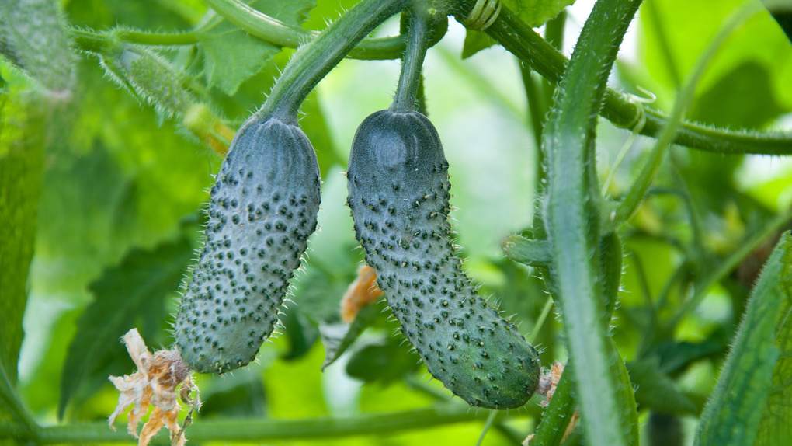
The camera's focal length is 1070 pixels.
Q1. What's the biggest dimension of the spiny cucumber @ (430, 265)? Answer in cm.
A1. Roughly 8 centimeters.

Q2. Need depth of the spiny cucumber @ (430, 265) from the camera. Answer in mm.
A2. Roughly 287 millimeters.

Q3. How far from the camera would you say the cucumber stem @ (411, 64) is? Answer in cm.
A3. Roughly 29 centimeters.

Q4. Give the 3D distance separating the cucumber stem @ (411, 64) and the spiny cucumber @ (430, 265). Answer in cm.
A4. Roughly 5 centimeters.

